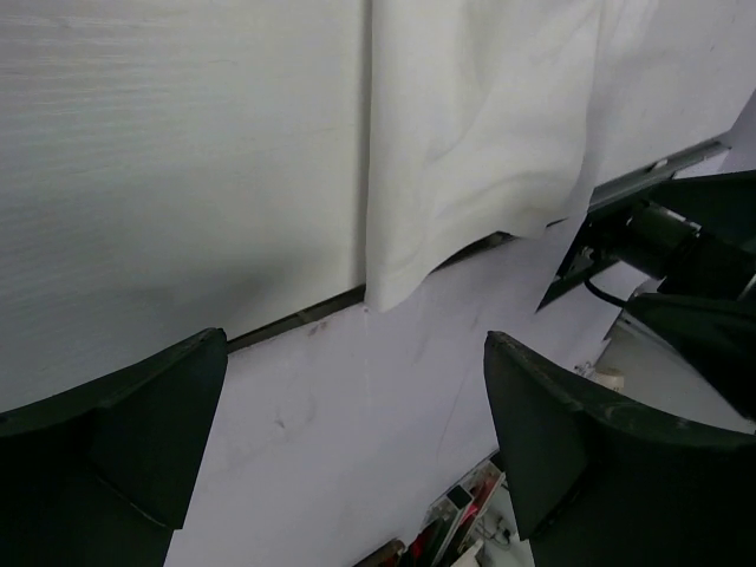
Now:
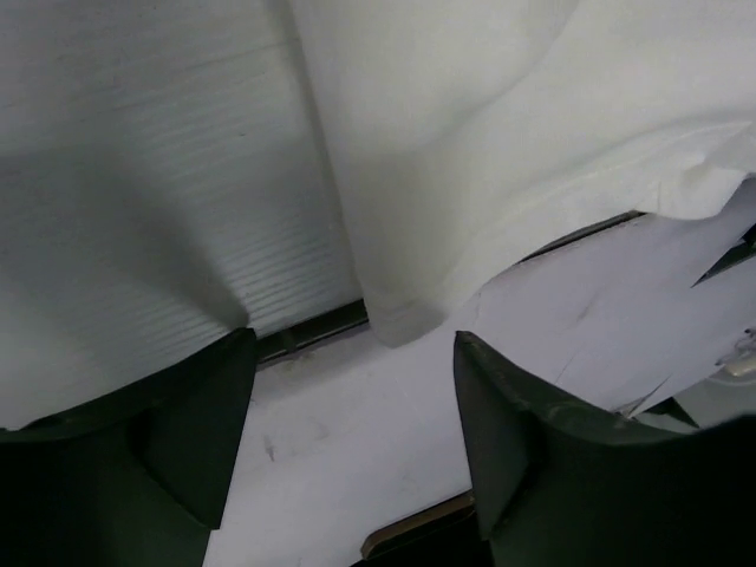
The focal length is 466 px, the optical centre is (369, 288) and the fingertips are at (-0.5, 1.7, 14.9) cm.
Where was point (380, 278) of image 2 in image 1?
[380, 256]
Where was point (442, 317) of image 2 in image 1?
[401, 302]
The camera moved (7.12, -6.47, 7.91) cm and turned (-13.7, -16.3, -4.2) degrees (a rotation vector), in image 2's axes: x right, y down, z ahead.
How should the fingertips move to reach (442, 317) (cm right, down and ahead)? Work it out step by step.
In image 1: (401, 302)
Lens distortion: small
Without the rotation = (401, 302) rotated by (13.7, 16.3, 4.2) degrees = (547, 193)
Disparity in y = 193 − 317 = -124 px
Pixels from centre = 193 − 288 = -95 px
Depth = (focal length × move down − pixels from centre × move ahead) ÷ disparity = (466 × (-6.47) − (-95) × 7.91) ÷ (-124) = (-3015.02 − (-751.45)) ÷ (-124) = -2263.57 ÷ (-124) = 18.3 cm
Right of the camera = (x − centre x) × depth ÷ focal length = (442 − 369) × 18.3 ÷ 466 = 2.9 cm
Down from the camera = (y − centre y) × depth ÷ focal length = (317 − 288) × 18.3 ÷ 466 = 1.1 cm
From the fingertips = (right, down, depth) − fingertips = (2.9, 1.1, 18.3) − (-0.5, 1.7, 14.9) = (3.4, -0.6, 3.4) cm
Would the fingertips close on that exact spot? no
